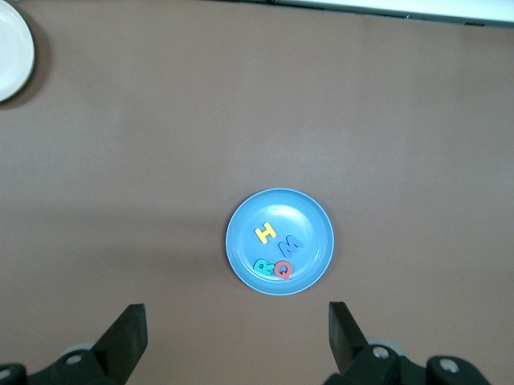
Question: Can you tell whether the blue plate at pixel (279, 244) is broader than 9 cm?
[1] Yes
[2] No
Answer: 1

